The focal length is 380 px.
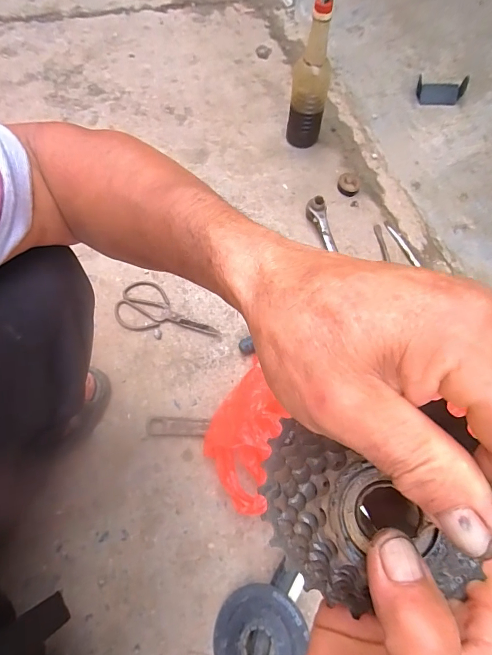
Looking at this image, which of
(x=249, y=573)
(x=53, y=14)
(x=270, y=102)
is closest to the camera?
(x=249, y=573)

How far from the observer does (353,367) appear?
0.12 metres

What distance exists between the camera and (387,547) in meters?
0.14

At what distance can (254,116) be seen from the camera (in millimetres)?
955

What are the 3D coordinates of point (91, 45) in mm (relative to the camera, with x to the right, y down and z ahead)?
(-429, -782, 1052)

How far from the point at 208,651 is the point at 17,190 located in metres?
0.60

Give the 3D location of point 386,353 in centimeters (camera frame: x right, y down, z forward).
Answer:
(4.4, 0.8, 12.0)

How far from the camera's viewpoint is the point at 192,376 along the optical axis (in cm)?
66.9

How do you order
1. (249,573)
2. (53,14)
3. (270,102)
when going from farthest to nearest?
1. (53,14)
2. (270,102)
3. (249,573)

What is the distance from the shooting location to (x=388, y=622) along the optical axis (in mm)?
128

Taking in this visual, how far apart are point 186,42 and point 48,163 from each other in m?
1.07

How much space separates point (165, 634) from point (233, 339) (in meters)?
0.44

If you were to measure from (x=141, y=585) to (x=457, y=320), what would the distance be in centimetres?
60.6

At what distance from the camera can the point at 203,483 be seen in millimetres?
597

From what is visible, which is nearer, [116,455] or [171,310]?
[116,455]

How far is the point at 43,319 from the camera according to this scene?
0.26 metres

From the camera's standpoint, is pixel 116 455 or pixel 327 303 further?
pixel 116 455

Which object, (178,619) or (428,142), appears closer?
(178,619)

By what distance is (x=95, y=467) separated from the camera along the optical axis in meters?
0.59

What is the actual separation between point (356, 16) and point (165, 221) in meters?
1.23

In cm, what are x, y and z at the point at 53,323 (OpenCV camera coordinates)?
(-13.3, -0.2, 26.4)

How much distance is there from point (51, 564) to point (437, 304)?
64.8 centimetres

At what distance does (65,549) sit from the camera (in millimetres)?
553
